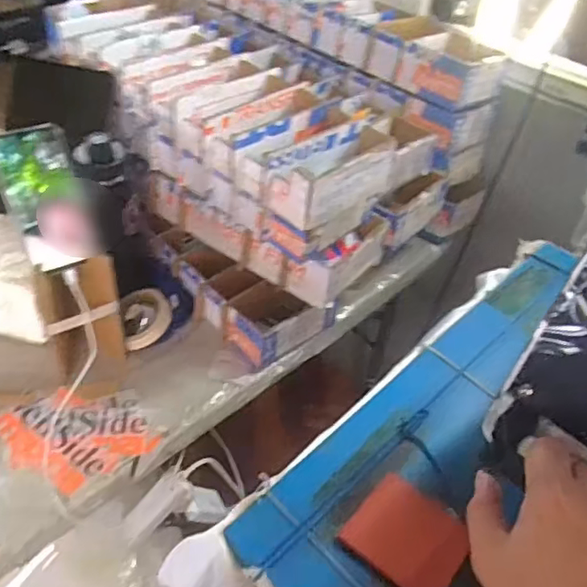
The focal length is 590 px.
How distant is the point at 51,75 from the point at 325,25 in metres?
0.478

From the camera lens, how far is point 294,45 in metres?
1.150

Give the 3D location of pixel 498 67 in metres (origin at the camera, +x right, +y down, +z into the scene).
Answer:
(0.355, -0.391, 1.029)

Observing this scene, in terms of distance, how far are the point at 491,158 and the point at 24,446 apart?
906 mm

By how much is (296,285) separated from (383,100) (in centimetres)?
38.5

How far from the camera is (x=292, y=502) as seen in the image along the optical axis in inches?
20.81

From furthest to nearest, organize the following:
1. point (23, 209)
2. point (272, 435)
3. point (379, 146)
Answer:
point (272, 435) > point (379, 146) > point (23, 209)

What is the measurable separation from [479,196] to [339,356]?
745mm

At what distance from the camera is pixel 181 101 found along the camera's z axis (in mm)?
789

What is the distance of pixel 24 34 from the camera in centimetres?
156.0

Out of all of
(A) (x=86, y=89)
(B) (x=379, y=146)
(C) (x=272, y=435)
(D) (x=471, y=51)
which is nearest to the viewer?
(B) (x=379, y=146)

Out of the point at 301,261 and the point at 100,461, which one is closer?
the point at 100,461

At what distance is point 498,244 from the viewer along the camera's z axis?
110.3 cm

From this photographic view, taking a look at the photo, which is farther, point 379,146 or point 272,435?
point 272,435

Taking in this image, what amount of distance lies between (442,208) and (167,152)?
1.615 feet

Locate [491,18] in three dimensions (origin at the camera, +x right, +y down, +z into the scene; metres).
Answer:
(0.414, -0.575, 1.240)

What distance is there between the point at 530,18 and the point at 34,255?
1184 mm

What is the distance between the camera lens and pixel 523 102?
3.286ft

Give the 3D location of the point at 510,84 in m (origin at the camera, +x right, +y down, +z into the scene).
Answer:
(0.374, -0.362, 1.025)

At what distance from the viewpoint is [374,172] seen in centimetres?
75.7

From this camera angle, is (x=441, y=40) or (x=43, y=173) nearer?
(x=43, y=173)

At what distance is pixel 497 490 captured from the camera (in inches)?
14.35

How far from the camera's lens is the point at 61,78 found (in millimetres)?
911
